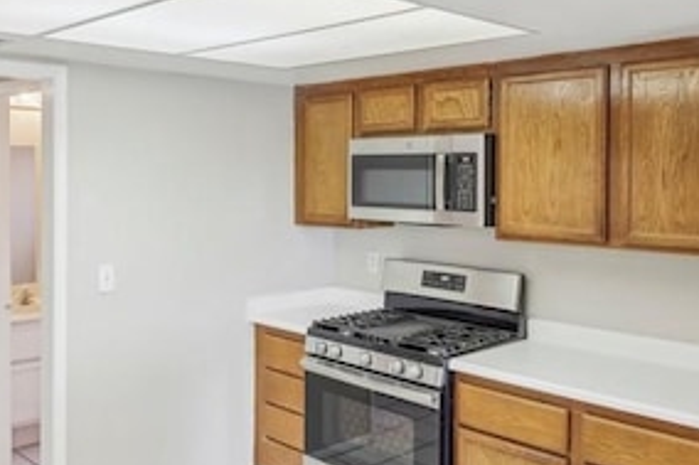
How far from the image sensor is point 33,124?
4.71 metres

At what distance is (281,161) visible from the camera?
400 centimetres

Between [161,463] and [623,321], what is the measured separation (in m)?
2.10

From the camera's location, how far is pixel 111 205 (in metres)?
3.26

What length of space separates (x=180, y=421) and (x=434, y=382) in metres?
1.28

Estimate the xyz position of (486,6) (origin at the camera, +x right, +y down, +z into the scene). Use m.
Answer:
(0.36, -0.62, 2.10)

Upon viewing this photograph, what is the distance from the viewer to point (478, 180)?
320 centimetres

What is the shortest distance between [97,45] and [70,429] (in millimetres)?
1639

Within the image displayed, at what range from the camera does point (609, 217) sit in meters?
2.94

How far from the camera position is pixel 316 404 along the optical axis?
138 inches

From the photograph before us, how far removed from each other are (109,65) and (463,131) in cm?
154

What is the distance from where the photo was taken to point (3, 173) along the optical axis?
3.79 m

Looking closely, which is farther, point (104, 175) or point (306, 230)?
point (306, 230)

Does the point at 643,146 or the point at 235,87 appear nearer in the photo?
the point at 643,146

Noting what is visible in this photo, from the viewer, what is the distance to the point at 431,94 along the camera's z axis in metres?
3.38

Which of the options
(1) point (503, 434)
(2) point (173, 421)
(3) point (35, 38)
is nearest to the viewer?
(3) point (35, 38)

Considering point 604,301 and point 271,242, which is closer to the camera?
point 604,301

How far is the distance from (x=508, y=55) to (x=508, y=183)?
1.69 feet

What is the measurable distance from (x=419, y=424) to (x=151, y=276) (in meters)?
1.33

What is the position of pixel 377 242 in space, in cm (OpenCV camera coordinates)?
(13, 4, 411)

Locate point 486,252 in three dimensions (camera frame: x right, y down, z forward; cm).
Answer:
(60, 8, 363)

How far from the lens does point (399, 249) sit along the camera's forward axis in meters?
3.99

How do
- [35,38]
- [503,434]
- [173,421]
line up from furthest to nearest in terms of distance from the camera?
1. [173,421]
2. [503,434]
3. [35,38]
